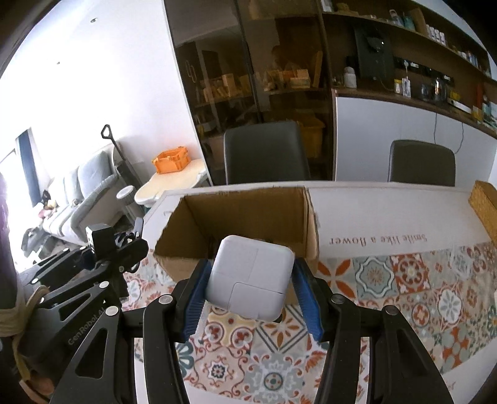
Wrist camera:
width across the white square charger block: 4.1 centimetres
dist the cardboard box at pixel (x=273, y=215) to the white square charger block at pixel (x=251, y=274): 26.7 centimetres
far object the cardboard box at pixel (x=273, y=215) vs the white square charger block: the cardboard box
